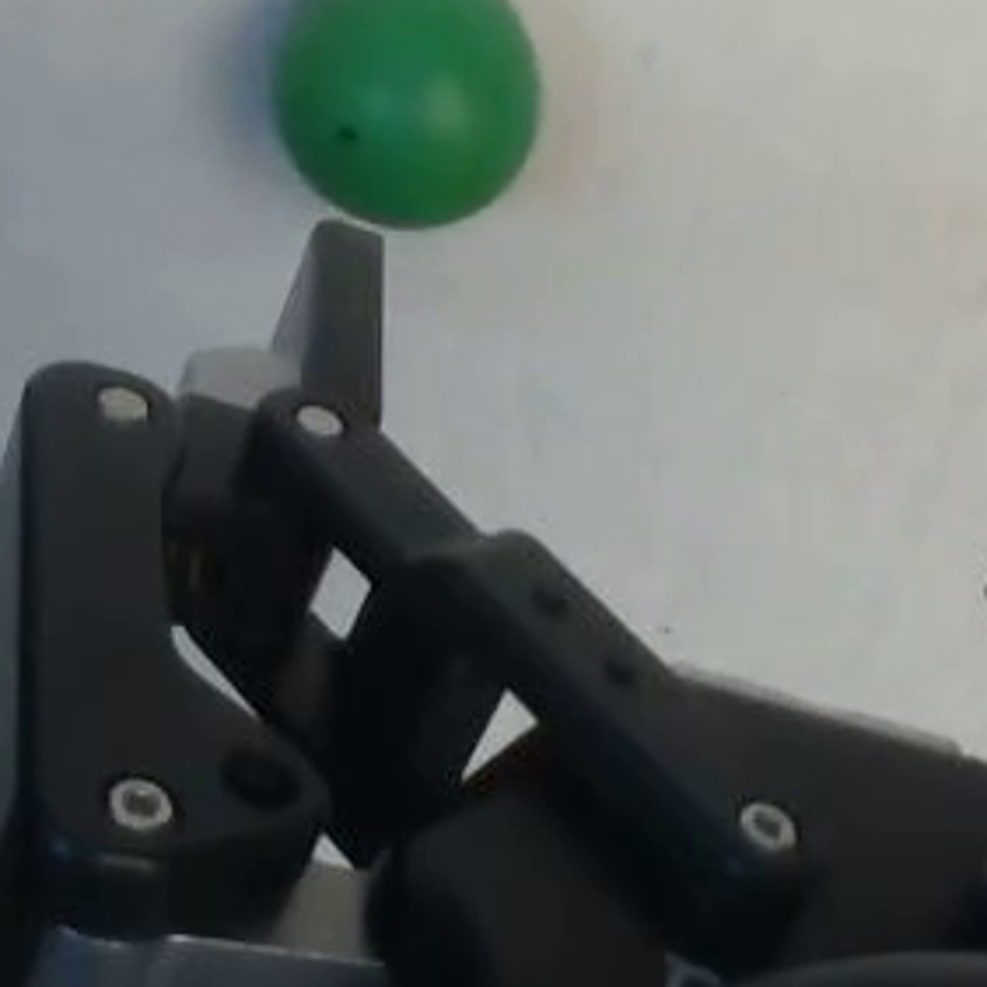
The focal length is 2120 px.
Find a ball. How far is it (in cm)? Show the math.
Location: (411, 85)
Edge pixels: (271, 85), (540, 85)
Size in pixels = 540 − 271 = 269 px
True size ≈ 4.3 cm
Distance from the camera = focal length × true size / size in pixels = 2120 × 4.3 / 269 = 33.9 cm
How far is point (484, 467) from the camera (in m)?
0.426
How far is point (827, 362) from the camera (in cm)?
41.1
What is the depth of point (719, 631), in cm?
45.6
